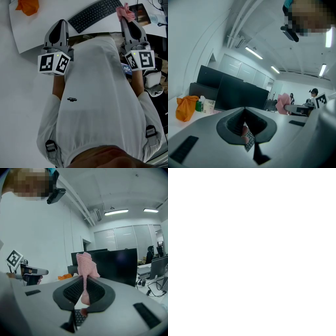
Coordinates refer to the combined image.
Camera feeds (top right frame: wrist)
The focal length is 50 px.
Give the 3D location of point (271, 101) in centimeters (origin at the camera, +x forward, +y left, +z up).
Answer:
(105.9, -44.3, -39.0)

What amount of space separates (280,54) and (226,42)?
3.40 m

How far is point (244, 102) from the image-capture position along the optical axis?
0.46 m

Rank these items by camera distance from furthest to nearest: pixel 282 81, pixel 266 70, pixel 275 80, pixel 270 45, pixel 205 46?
pixel 275 80 → pixel 282 81 → pixel 266 70 → pixel 270 45 → pixel 205 46

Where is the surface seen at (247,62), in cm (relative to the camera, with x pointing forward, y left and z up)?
(317.8, 30.5, 141.4)

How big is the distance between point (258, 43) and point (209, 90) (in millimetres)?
3264

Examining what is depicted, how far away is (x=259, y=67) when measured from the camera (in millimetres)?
3814

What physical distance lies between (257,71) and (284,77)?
116.81 inches

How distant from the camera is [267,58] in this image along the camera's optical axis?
376.2 centimetres

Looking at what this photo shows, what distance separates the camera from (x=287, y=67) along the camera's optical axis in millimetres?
3891

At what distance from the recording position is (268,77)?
14.830 ft

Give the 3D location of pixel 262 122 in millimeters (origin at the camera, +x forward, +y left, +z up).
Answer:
(64, -17, -56)

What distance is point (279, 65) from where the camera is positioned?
167.19 inches

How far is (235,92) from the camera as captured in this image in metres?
0.41

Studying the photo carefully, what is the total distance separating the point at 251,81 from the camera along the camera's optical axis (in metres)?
3.53

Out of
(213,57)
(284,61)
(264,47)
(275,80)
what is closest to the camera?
(213,57)

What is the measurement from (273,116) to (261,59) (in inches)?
171.71

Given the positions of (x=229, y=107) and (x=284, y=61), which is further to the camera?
(x=284, y=61)

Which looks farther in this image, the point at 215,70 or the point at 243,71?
the point at 243,71

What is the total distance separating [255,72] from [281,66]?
2671mm

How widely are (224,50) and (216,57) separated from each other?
73.1 centimetres

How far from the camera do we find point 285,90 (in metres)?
4.23

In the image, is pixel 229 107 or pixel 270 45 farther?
pixel 270 45
